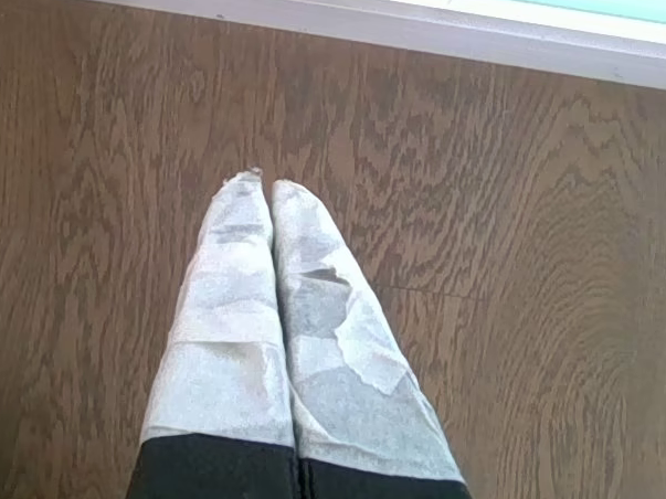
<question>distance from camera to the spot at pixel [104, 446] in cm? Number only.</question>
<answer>58.1</answer>
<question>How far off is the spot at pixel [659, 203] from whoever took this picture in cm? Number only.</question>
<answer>69.9</answer>
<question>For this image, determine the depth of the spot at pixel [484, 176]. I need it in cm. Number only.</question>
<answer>66.8</answer>
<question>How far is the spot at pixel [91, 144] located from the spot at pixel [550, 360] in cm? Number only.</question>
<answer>44.6</answer>
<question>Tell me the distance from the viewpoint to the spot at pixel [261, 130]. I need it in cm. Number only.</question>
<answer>63.4</answer>
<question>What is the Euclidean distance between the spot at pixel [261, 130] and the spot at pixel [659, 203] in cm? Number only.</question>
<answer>36.4</answer>
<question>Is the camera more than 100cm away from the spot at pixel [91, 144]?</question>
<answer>nope</answer>
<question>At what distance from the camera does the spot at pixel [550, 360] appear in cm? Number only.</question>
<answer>66.7</answer>
